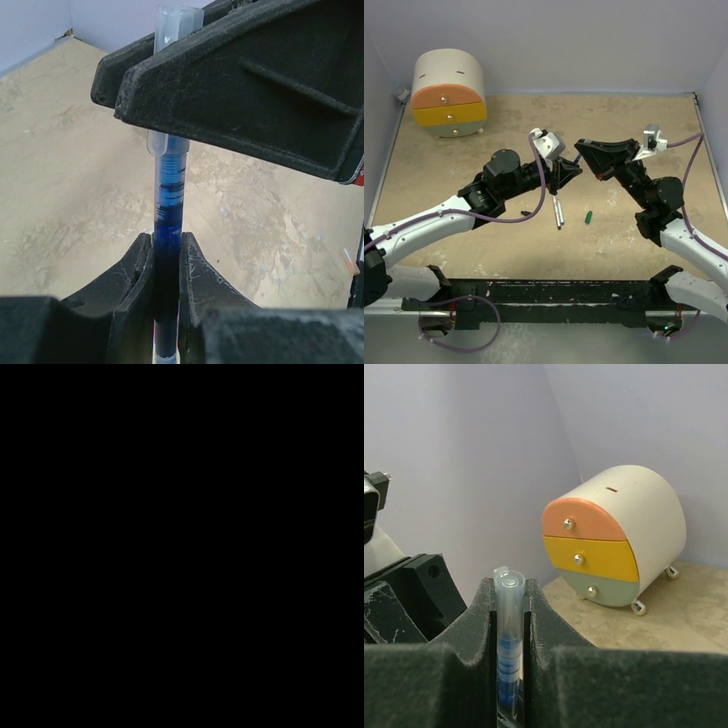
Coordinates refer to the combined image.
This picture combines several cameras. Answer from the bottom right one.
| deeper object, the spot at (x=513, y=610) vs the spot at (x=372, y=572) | spot at (x=372, y=572) |
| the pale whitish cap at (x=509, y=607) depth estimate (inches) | 4.4 |
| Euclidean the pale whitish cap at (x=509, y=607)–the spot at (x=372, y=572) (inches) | 4.1 |
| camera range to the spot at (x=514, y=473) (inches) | 33.1 |
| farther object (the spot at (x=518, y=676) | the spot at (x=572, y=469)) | spot at (x=572, y=469) |
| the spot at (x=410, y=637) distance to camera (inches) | 6.2 |
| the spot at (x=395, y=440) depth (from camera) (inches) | 26.7 |
